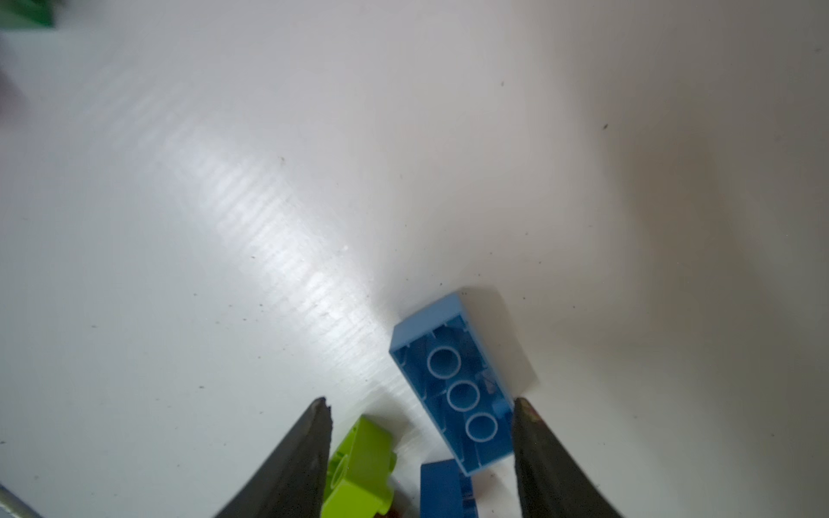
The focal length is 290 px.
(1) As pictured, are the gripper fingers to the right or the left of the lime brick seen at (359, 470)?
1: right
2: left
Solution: 1: right
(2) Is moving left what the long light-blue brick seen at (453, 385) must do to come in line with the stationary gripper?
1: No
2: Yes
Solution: 2: Yes
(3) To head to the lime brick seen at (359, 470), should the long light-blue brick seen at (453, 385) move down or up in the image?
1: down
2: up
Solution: 1: down
